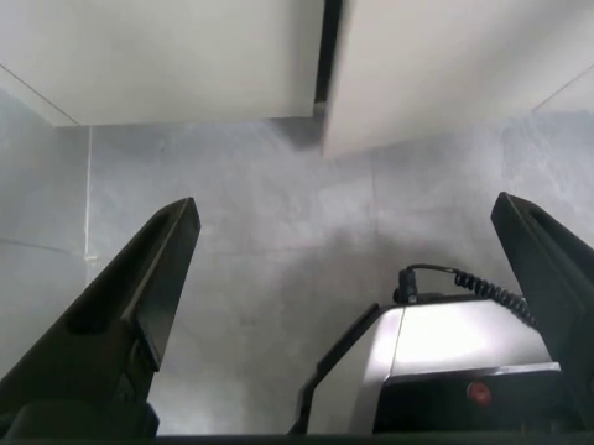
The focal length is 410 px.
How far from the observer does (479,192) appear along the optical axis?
0.807 metres

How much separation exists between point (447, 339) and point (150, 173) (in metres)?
0.618

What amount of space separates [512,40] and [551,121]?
0.433m

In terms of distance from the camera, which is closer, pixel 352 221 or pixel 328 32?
pixel 328 32

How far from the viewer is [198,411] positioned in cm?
73.8

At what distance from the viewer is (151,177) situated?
80.5 centimetres

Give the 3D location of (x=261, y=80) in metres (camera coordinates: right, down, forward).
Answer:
(-0.051, -0.211, 0.604)

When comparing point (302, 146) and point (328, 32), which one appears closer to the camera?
point (328, 32)

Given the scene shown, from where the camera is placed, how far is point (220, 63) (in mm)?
551

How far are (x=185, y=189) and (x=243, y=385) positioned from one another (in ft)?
1.275

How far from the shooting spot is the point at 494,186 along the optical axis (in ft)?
2.652

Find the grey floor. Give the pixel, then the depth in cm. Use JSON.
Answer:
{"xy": [245, 247], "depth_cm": 78.6}

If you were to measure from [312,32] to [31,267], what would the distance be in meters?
0.534

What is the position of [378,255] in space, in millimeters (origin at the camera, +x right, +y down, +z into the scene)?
(160, 65, 785)

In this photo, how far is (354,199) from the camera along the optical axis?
804 mm

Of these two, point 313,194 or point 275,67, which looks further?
point 313,194

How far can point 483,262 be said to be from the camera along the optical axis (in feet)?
2.565

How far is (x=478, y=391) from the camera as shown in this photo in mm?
514
